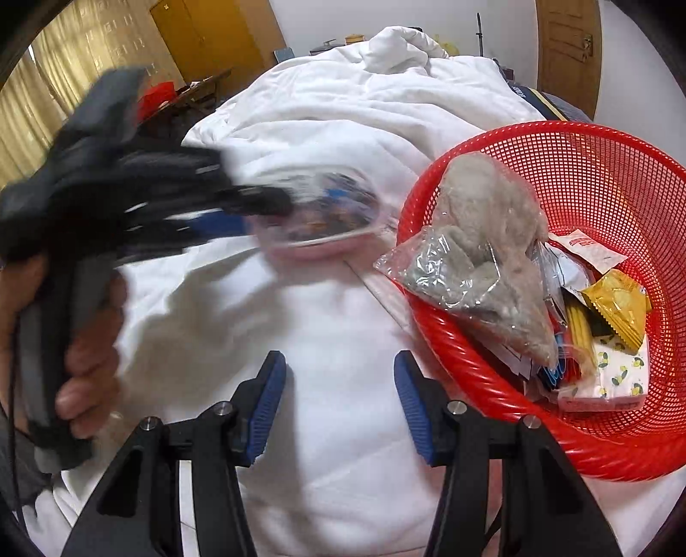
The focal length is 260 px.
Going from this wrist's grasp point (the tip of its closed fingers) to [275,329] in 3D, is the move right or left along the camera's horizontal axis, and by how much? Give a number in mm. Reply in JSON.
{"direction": "left", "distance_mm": 40}

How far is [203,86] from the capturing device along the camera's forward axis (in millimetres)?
1278

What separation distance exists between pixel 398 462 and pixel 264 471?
62mm

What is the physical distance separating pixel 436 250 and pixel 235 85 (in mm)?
2335

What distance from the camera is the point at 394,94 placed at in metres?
0.399

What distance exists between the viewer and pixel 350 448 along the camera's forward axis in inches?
4.08

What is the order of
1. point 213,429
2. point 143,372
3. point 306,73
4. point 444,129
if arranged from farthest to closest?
point 306,73
point 444,129
point 143,372
point 213,429

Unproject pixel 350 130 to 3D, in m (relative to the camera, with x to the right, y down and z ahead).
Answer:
(0.011, -0.185, 0.270)

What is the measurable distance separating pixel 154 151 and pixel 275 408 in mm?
109

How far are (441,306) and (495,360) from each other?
5.1cm

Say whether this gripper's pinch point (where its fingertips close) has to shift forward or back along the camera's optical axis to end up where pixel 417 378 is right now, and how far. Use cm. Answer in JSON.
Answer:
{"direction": "back", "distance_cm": 3.5}

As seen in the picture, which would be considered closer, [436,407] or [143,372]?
[436,407]

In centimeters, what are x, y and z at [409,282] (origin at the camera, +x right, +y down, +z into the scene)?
(3.2, -0.2, 12.3)

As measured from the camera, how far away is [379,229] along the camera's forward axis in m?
0.178

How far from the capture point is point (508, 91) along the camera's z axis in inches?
16.61

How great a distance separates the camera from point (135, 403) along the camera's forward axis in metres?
0.134

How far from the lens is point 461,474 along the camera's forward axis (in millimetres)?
48

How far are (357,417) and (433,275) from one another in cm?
7.7

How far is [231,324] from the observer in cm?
16.2

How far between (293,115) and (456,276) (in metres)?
0.398

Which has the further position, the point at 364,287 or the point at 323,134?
the point at 323,134

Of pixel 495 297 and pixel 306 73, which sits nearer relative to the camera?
pixel 495 297

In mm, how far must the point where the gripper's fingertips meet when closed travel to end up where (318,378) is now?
16

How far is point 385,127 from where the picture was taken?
0.287 metres

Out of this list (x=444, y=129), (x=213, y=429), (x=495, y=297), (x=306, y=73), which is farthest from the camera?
(x=306, y=73)

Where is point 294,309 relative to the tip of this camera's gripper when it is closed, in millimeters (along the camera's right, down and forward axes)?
(-31, -23, 36)

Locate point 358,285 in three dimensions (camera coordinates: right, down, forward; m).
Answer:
(0.012, -0.001, 0.186)
